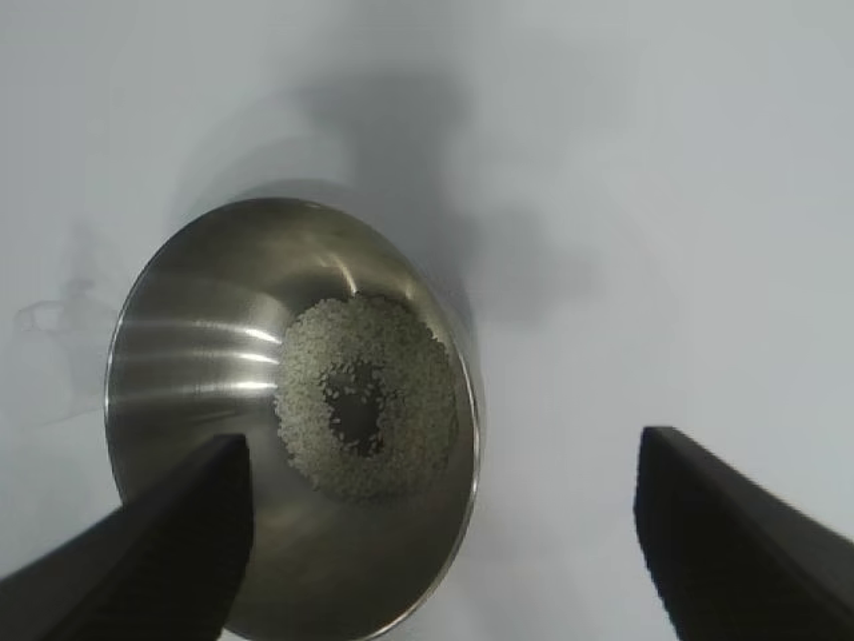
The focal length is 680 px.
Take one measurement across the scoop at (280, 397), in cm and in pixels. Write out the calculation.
Physical size ≈ 19.9 cm
Opposite edges: (160, 250), (435, 585)
Apparent size = √((435 - 160)² + (585 - 250)²) = 433 px
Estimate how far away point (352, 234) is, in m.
0.319
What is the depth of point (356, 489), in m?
0.383
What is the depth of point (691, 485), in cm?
9.8
